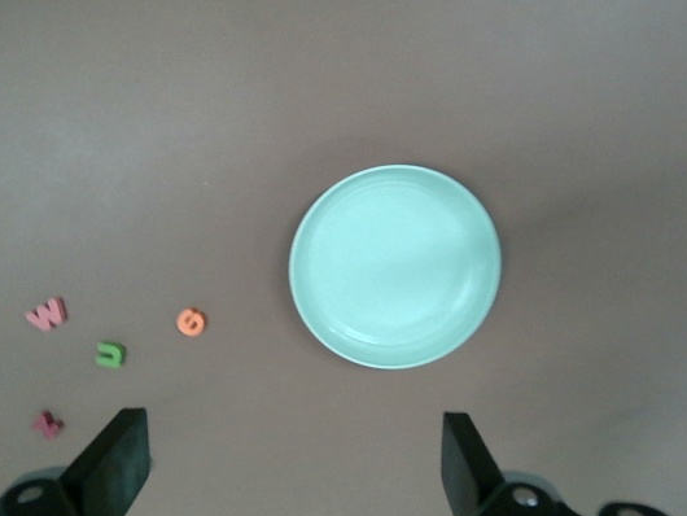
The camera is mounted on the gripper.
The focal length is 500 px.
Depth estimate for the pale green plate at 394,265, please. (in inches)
19.5 in
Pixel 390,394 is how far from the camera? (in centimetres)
53.4 cm
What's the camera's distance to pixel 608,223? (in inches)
19.7 in
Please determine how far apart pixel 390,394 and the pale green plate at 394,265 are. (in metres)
0.142 m
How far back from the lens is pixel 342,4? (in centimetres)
44.3 cm
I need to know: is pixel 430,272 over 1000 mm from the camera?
no
